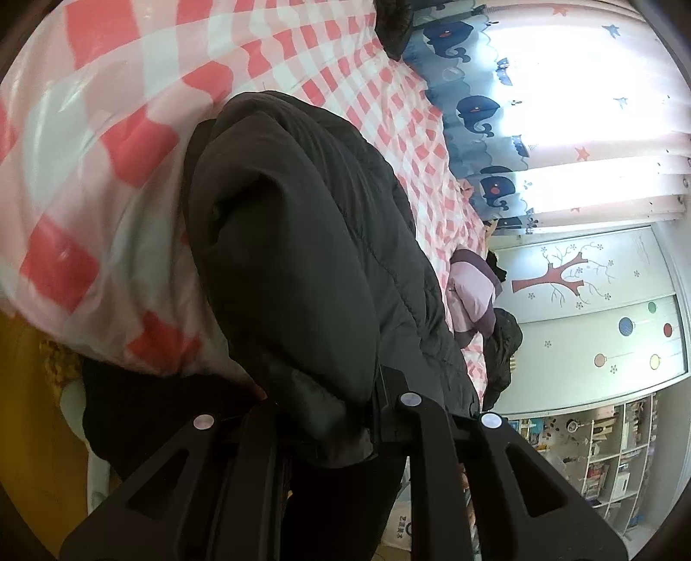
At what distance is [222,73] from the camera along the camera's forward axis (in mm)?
196

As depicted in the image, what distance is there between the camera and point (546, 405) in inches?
49.42

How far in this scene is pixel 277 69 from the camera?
0.962ft

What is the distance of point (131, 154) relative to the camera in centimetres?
12.3

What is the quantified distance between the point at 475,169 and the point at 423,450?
1616 mm

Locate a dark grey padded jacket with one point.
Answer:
[302, 258]

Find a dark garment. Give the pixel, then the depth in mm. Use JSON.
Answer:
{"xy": [501, 350], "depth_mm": 1310}

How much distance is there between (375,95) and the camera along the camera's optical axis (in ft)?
2.117

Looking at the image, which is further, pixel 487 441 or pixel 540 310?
pixel 540 310

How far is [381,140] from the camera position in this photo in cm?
64.9

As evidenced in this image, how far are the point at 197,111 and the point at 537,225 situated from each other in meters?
2.025

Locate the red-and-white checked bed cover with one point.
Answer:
(108,129)

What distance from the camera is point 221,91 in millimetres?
199

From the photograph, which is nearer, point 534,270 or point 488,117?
point 488,117

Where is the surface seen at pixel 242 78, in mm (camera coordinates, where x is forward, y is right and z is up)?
(230, -119, 240)

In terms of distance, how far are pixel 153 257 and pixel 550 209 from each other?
77.81 inches

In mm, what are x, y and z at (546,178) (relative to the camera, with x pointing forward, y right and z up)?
(1166, 1209, 623)

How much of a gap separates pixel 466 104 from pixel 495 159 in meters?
0.374

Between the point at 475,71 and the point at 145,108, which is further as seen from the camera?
the point at 475,71

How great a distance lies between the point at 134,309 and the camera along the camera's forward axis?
13.7 cm
